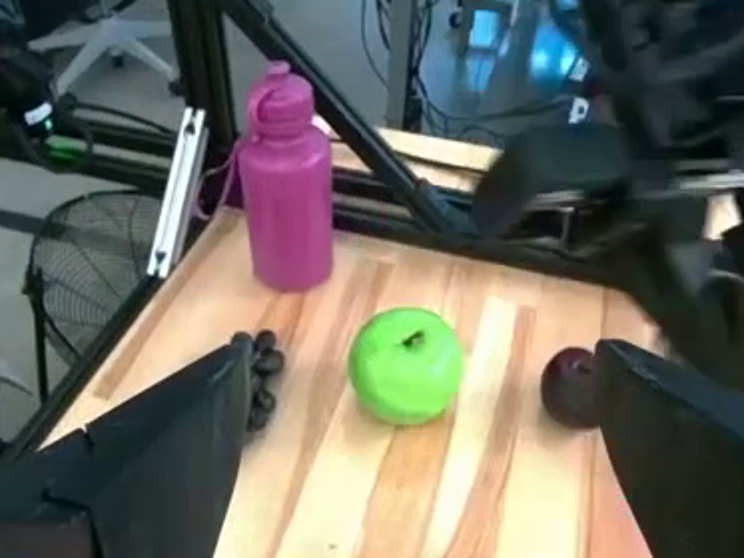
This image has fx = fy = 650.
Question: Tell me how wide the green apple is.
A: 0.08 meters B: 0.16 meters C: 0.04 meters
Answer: A

